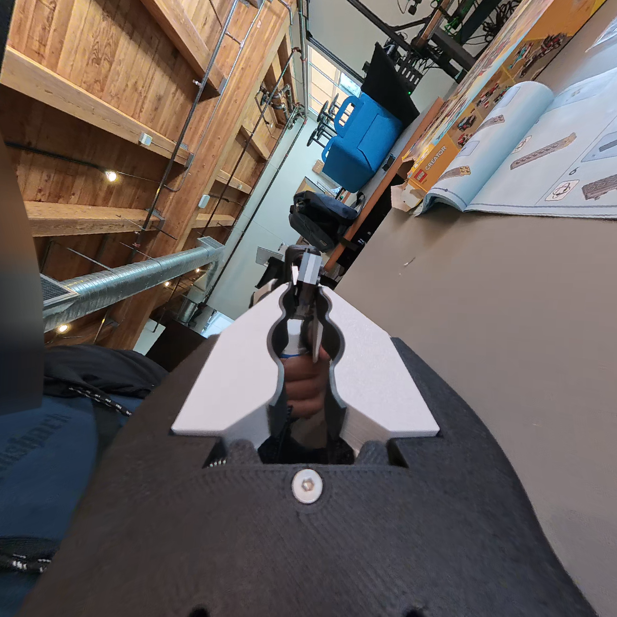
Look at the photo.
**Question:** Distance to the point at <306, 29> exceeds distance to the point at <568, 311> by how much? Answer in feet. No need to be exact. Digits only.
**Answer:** 9

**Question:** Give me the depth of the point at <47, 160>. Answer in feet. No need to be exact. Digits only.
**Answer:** 9

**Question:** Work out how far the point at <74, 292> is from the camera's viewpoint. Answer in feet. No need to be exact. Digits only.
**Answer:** 8

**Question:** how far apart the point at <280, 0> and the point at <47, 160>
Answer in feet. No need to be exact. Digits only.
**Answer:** 12

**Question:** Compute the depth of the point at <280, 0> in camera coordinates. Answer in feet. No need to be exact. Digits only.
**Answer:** 12

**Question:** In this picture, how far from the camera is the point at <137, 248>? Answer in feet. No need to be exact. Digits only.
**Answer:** 14

